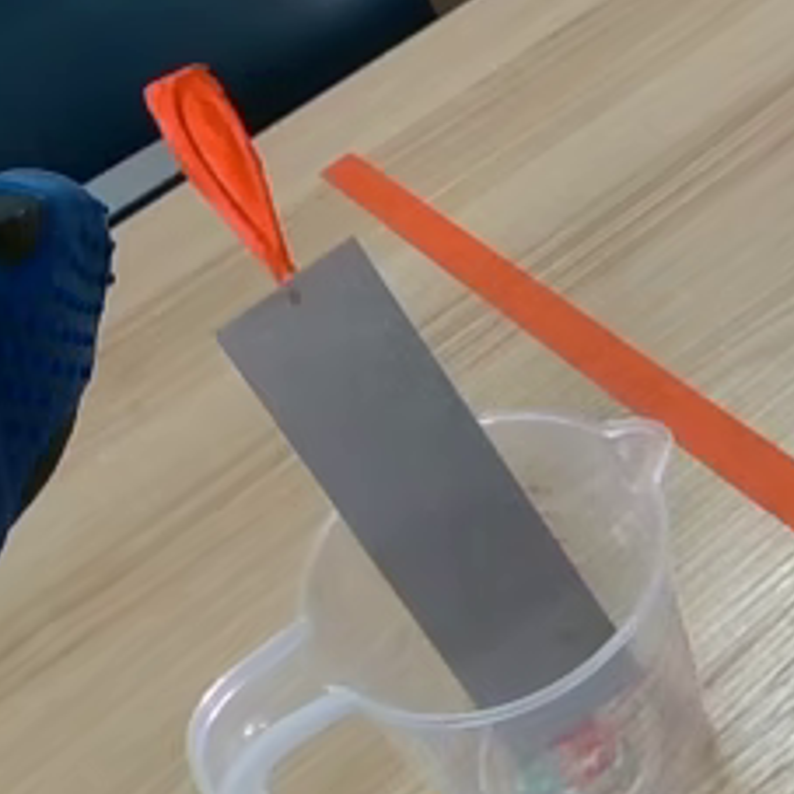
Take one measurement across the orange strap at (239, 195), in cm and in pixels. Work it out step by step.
Physical size ≈ 5.6 cm
Endpoints: (173, 75), (285, 277)
Size in the image = √((285 − 173)² + (277 − 75)²) = 231 px
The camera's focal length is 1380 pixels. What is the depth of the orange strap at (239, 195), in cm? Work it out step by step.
Depth = focal length × physical size / size in the image = 1380 × 5.6 / 231 = 33.5 cm
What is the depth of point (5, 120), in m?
0.780
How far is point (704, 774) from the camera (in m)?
0.358
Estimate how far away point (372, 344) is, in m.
0.350
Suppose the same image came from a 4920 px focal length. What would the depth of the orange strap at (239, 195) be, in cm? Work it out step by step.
Depth = focal length × physical size / size in the image = 4920 × 5.6 / 231 = 119.3 cm
